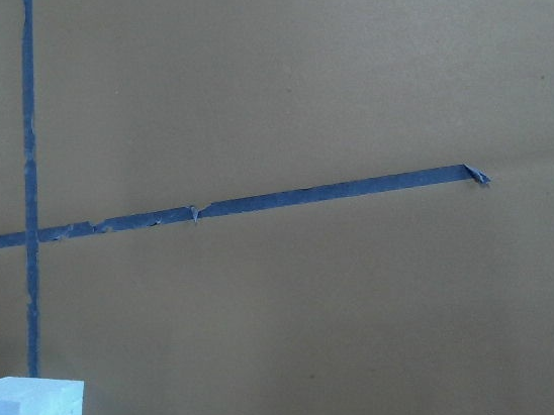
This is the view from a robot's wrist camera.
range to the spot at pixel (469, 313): 27.7 cm
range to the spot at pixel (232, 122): 32.7 cm
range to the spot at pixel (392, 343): 28.4 cm
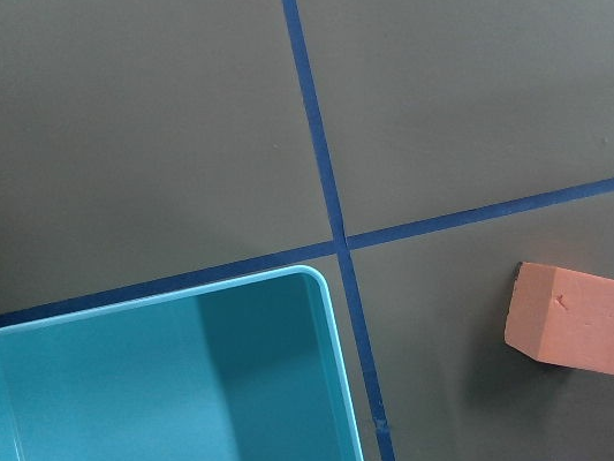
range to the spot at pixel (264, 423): 38.3 cm
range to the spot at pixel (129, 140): 37.9 cm
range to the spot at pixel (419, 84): 38.4 cm
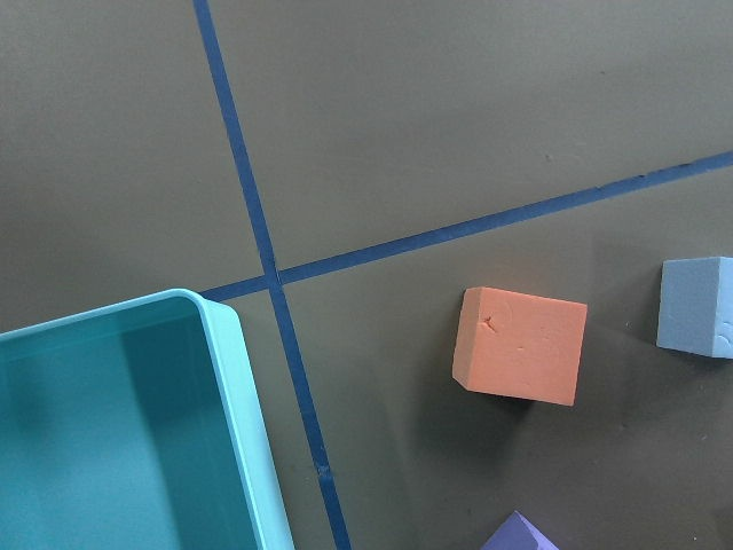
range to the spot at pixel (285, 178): 36.6 cm
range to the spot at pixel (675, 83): 37.3 cm
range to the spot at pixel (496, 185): 36.9 cm
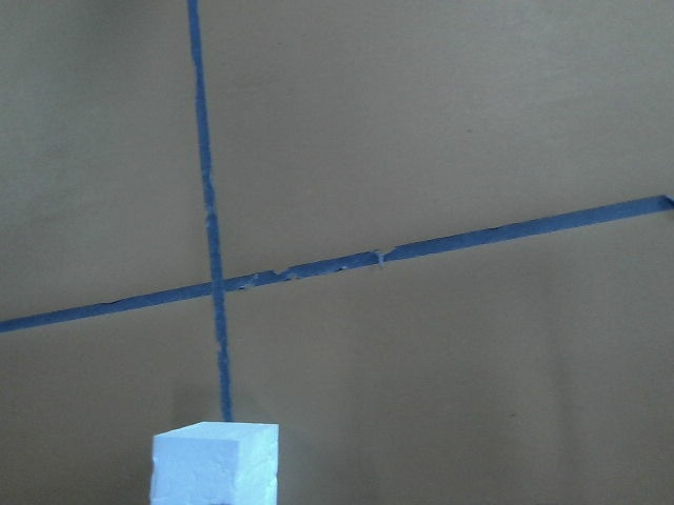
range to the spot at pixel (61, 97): 44.7 cm
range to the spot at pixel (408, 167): 34.4 cm
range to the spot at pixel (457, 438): 30.8 cm
